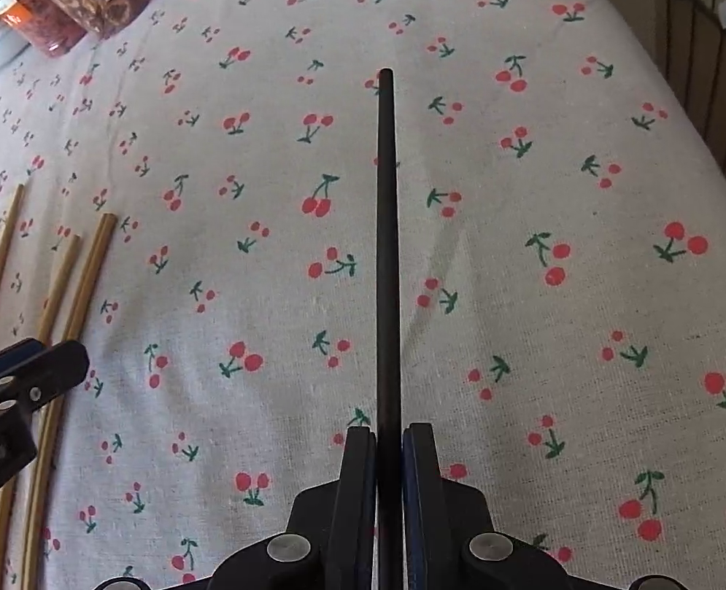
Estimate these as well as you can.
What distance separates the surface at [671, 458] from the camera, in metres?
about 0.123 m
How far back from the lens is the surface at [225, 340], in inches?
about 7.5 in
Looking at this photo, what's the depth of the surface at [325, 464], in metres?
about 0.162 m
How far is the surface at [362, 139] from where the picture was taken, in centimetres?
about 19.9 cm
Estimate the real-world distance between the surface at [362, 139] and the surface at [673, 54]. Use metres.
about 0.325 m
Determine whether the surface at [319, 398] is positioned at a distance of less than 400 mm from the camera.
yes
